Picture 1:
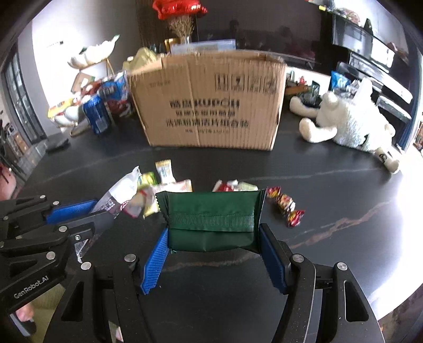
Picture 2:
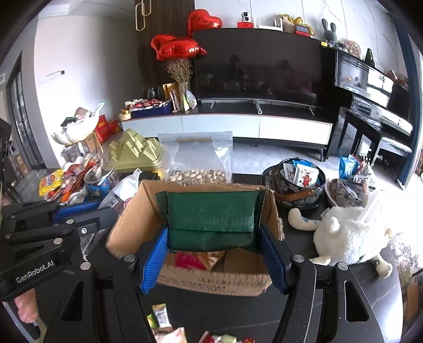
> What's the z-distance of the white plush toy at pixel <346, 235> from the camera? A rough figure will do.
226 millimetres.
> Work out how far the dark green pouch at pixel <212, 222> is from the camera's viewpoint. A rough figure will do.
111 millimetres.
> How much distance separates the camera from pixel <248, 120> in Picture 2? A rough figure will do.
1205 millimetres.
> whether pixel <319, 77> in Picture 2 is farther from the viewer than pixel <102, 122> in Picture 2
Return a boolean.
False
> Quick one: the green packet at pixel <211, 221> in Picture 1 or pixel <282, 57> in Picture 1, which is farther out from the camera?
Pixel <282, 57> in Picture 1.
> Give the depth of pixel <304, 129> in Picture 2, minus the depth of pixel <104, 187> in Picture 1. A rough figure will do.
916 millimetres.
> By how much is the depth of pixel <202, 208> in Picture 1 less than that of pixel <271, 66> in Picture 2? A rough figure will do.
1001 millimetres.
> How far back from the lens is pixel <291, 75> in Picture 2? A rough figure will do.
1130 millimetres.
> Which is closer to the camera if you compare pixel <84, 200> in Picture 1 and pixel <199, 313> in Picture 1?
Pixel <199, 313> in Picture 1.
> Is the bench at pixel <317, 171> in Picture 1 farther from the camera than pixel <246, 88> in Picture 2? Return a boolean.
False
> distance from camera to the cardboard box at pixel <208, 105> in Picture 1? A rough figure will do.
217 millimetres.
